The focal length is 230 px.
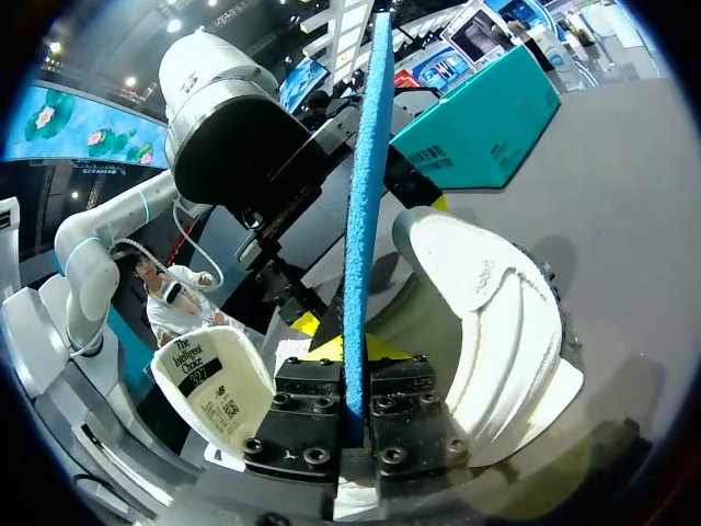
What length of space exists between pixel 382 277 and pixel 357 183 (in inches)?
12.23

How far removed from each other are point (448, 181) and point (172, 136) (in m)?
0.41

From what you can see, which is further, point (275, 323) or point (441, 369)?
point (275, 323)

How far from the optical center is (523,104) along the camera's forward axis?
0.780 ft

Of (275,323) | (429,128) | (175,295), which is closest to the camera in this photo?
(429,128)

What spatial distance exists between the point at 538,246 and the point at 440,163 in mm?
250

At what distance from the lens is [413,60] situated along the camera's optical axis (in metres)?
4.86

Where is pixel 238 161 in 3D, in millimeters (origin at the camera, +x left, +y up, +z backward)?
(61, 48, -104)

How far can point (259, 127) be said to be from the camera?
0.09 m

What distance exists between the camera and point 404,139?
0.39m

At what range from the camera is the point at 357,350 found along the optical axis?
0.251 ft

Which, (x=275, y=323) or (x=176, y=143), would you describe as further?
(x=275, y=323)

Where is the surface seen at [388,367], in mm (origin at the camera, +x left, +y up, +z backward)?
(-13, -44, -81)

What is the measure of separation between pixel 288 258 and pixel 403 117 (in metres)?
2.22

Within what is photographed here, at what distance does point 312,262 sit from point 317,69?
5706mm

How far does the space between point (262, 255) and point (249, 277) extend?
2.70m

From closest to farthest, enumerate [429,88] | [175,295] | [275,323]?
[275,323] → [175,295] → [429,88]

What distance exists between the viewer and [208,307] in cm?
125.7

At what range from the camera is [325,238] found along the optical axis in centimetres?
261.3

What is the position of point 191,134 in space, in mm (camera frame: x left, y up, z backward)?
(68, 49, -69)

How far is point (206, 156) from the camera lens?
83mm

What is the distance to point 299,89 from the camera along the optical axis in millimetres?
5034

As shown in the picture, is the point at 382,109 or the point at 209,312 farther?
the point at 209,312
